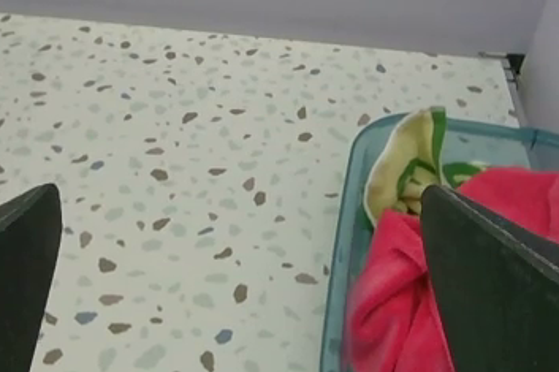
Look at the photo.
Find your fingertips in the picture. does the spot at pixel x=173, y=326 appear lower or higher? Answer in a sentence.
In the picture, the spot at pixel x=173, y=326 appears lower than the fingertips.
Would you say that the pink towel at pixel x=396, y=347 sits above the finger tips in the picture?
No.
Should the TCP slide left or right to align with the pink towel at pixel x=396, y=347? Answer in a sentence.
From the hand's current position, the pink towel at pixel x=396, y=347 is to the right.
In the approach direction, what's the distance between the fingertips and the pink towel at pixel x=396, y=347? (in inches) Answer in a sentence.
For the fingertips to be even with the pink towel at pixel x=396, y=347, the arm must advance 3.5 inches.
